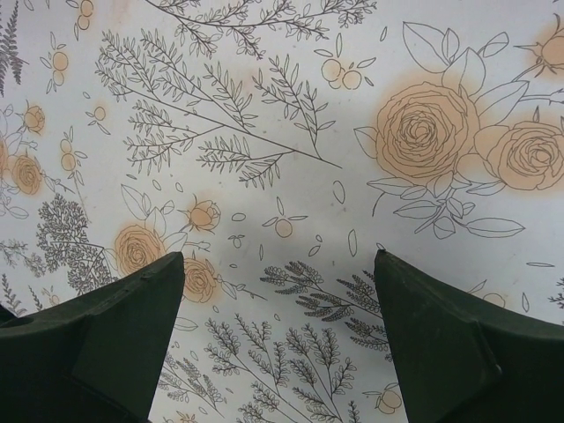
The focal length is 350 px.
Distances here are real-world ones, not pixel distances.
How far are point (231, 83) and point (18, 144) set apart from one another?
0.169m

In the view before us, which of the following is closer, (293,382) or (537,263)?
(537,263)

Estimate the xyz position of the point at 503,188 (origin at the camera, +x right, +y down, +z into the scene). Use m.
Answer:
(0.088, -0.011, 0.137)

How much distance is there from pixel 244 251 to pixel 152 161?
74 millimetres

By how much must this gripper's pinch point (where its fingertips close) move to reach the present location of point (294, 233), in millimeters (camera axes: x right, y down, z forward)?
(8, -10, 23)

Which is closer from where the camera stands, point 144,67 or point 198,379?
point 144,67

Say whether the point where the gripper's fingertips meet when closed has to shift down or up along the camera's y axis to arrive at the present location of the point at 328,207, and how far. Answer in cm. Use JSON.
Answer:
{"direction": "up", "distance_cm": 2.3}

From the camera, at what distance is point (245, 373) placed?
19.7 cm

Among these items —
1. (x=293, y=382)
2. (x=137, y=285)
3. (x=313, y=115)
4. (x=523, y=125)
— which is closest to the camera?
(x=137, y=285)

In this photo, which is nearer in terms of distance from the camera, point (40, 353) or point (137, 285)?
point (40, 353)

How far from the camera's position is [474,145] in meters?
0.138

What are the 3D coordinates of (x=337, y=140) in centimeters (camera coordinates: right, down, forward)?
(2.5, -3.4, 15.8)

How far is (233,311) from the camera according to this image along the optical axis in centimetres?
19.3

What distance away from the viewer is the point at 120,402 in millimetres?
91

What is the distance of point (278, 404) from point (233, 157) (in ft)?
0.453

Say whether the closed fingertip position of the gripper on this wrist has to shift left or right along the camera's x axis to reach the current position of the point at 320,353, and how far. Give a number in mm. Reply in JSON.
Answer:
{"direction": "right", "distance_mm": 21}

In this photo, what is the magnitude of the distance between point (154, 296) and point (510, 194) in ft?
0.458

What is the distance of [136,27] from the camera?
0.186 m

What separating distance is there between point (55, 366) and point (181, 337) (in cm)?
15.2

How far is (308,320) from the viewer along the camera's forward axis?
0.581 ft

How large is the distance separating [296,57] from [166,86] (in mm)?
74

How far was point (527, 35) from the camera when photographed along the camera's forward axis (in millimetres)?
126

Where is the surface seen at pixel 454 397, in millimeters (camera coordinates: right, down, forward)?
(40, 43, 80)

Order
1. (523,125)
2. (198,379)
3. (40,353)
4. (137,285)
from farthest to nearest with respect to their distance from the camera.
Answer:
1. (198,379)
2. (523,125)
3. (137,285)
4. (40,353)

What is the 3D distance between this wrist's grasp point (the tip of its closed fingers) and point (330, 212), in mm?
35

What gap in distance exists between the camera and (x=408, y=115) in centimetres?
14.5

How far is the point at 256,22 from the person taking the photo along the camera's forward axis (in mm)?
162
